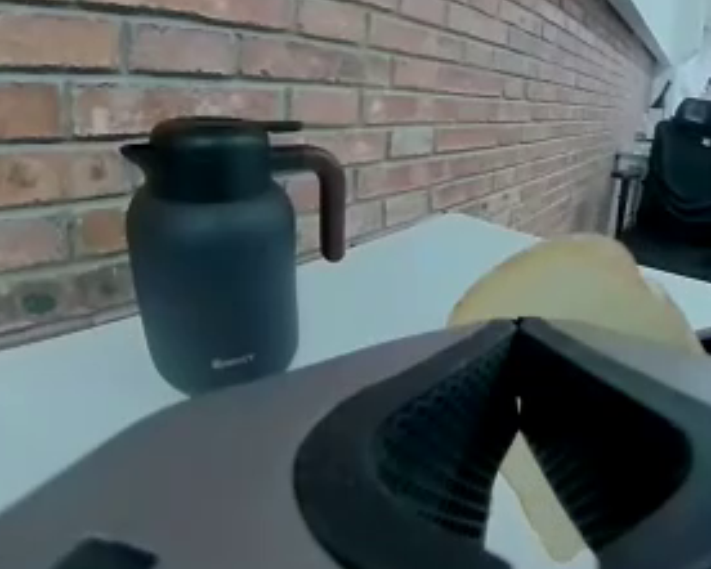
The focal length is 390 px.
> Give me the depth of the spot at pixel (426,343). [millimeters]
106 mm.
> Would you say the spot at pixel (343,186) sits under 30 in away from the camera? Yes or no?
Yes.
